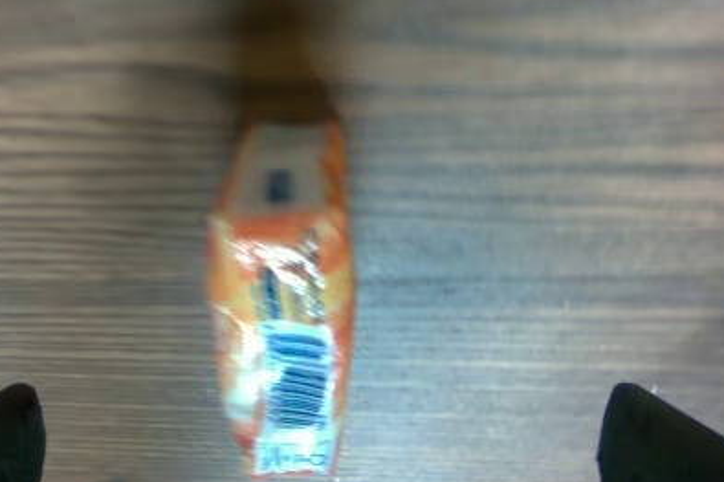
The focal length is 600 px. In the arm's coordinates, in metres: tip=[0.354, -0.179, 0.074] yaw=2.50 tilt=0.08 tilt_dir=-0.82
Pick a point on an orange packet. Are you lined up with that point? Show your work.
Orange packet: at (279, 235)
Where the gripper would land: (318, 321)
Error right in the picture ≈ -0.007 m
Error up in the picture ≈ 0.018 m
Picture right, in the arm's axes = (cos(yaw), sin(yaw)) = (cos(2.50), sin(2.50)) = (-0.801, 0.598)
Picture up, in the arm's axes = (-sin(yaw), cos(yaw)) = (-0.598, -0.801)
Move = error right × picture right + error up × picture up = -0.007 × (-0.801, 0.598) + 0.018 × (-0.598, -0.801) = (-0.005, -0.019) m
New position = tip + move = (0.354, -0.179) + (-0.005, -0.019) = (0.349, -0.198) m
Length of the move = √((-0.005)² + (-0.019)²) = 0.01965 m
Lined up (within 0.02 m)? 0.01965 < 0.02, so yes
